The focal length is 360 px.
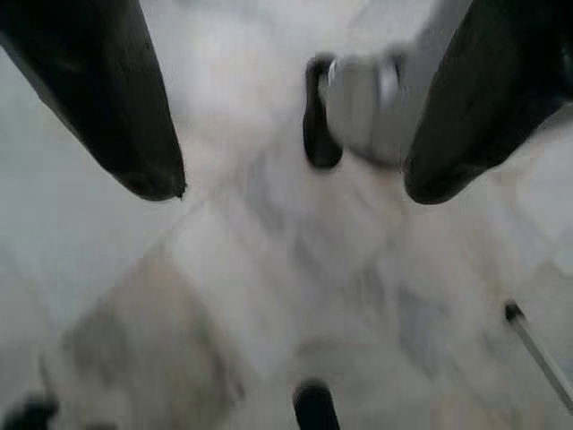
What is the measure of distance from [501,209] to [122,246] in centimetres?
70.0

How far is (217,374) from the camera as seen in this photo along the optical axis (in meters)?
0.64

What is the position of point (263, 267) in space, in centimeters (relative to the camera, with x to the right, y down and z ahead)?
(-4.2, 7.8, 63.4)

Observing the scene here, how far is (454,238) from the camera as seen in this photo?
0.67 m

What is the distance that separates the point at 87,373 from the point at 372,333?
1.680 feet

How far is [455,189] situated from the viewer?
89mm

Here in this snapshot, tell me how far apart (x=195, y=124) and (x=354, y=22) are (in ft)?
1.06

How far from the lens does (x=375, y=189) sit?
2.115ft

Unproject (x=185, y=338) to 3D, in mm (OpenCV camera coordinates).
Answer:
(-179, 202, 627)

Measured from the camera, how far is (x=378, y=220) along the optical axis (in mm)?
651

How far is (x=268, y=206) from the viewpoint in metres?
0.63

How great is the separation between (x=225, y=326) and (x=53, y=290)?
294 millimetres

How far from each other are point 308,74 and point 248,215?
0.26m

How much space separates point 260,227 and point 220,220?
7.1cm

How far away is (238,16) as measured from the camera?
1.933ft

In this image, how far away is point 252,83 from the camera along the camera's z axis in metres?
0.61

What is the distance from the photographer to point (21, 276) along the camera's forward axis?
1.924 feet

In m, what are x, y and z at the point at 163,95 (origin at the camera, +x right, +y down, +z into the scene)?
(-0.031, -0.032, 0.090)
